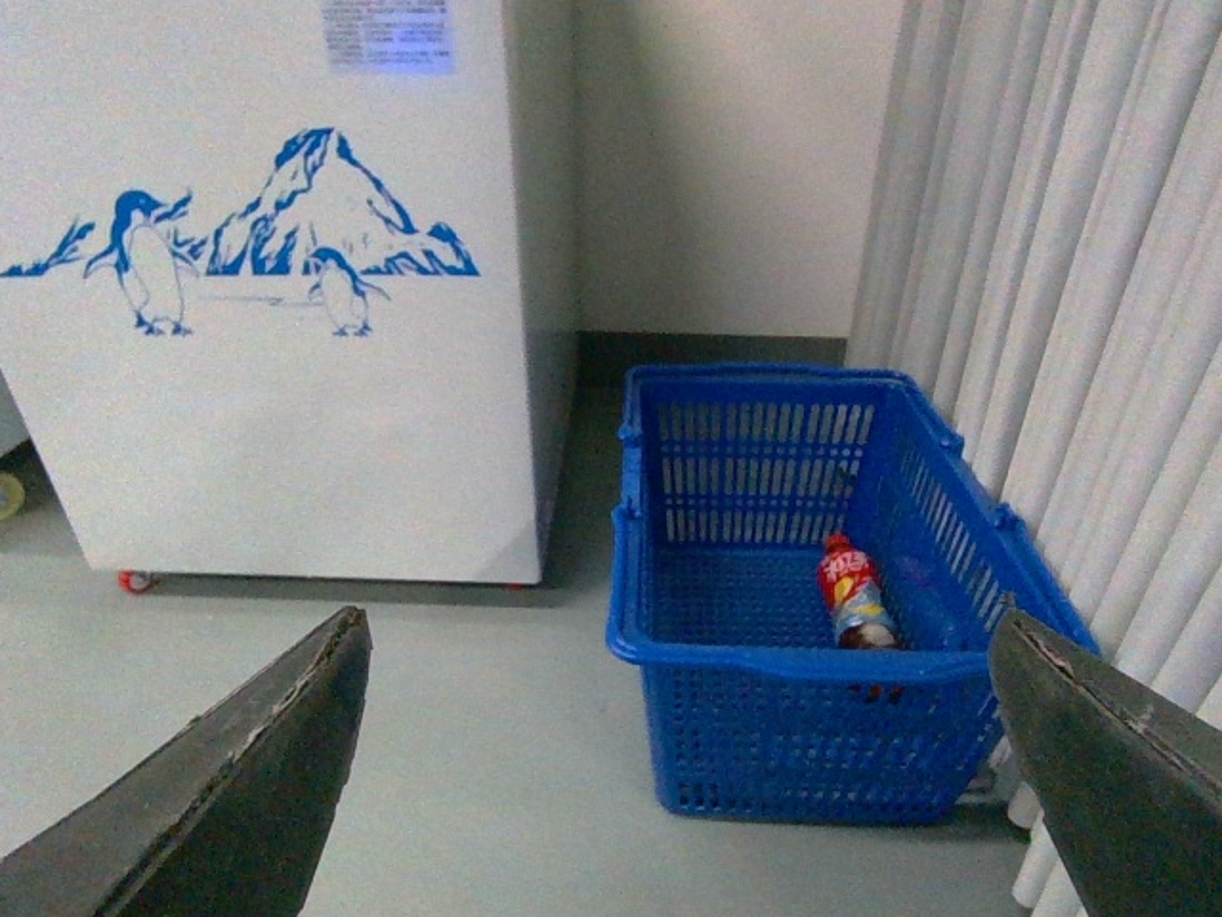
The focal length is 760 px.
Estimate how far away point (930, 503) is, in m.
0.77
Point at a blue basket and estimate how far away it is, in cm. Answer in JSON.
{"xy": [764, 755], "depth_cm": 64.7}
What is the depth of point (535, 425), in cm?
82.1
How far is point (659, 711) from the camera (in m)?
0.62
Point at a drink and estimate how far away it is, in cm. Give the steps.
Position in the image: (854, 598)
Edge pixels: (827, 604), (879, 586)
Size in the image = √((879 − 827)² + (604 − 586)²) = 55 px
True size ≈ 6.1 cm
Depth = focal length × true size / size in the image = 760 × 6.1 / 55 = 84.3 cm
